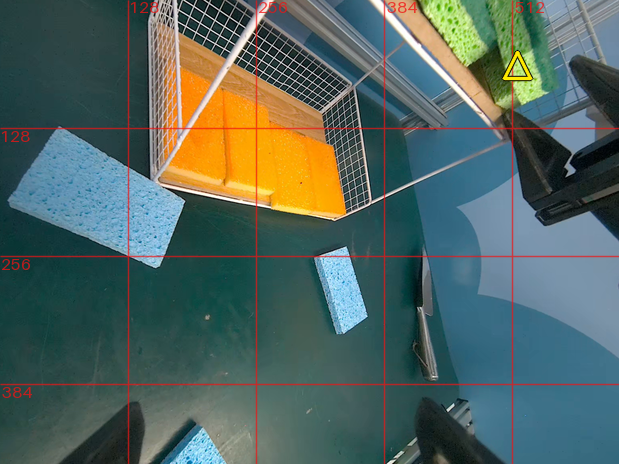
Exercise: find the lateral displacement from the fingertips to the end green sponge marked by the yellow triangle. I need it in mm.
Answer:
162 mm to the right
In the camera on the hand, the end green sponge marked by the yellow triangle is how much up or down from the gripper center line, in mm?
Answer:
109 mm up
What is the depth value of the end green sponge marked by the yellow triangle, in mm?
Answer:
186 mm
